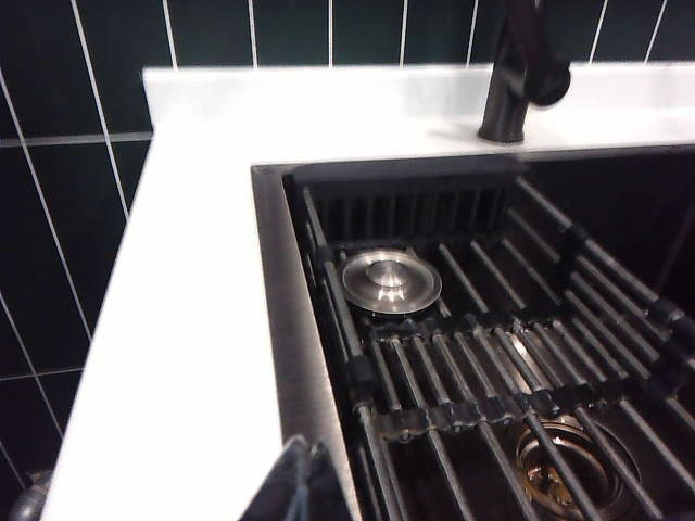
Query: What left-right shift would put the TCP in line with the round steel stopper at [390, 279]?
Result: 3.3 cm to the right
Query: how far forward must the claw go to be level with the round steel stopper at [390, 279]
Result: 26.7 cm
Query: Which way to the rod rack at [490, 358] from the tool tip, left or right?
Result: right
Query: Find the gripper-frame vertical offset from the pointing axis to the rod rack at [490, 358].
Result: 14.5 cm down
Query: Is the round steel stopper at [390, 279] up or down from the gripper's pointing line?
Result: down
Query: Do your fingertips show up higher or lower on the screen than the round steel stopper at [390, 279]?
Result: lower
